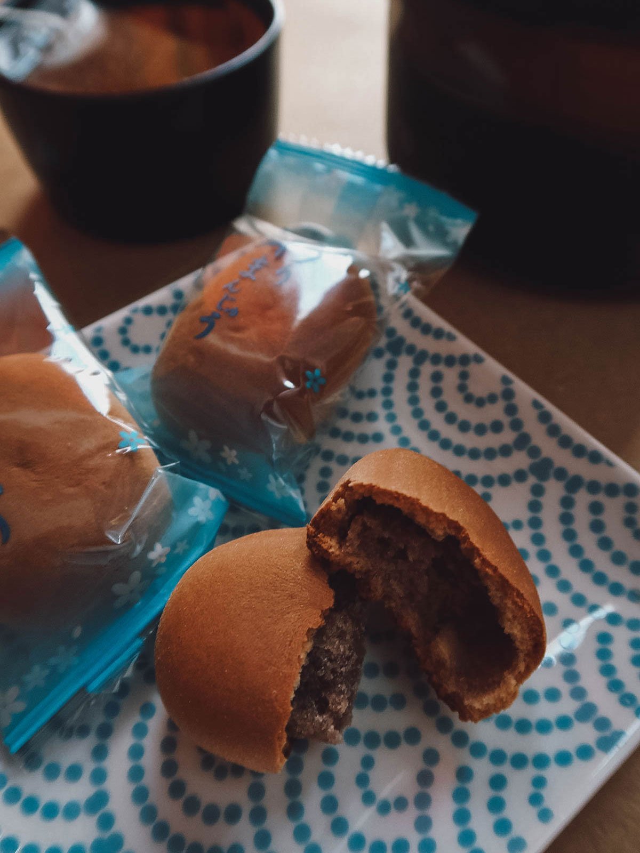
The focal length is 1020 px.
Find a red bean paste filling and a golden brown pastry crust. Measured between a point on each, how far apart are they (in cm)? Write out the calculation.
Red bean paste filling: pixel (429, 593), depth ≈ 20.1 cm
Golden brown pastry crust: pixel (473, 541), depth ≈ 18.3 cm
Gap across the image ≈ 1.4 cm
Depth gap = 20.1 − 18.3 = 1.8 cm
Distance = √(gap across the image² + depth gap²) = √(1.4² + 1.8²) = 2.3 cm
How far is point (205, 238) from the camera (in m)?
0.296
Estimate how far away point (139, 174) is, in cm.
25.5
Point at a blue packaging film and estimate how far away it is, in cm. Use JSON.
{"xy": [305, 243], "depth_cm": 25.4}
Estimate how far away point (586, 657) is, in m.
0.203
